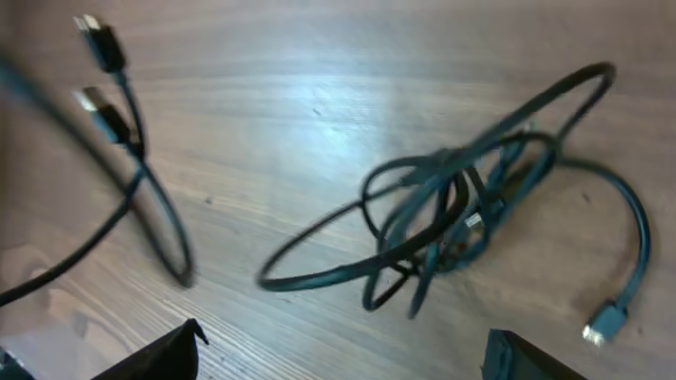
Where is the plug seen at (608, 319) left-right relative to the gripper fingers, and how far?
right by 16.6 cm

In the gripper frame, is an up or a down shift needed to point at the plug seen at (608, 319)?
down

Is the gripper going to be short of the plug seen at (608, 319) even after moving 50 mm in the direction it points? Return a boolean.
true

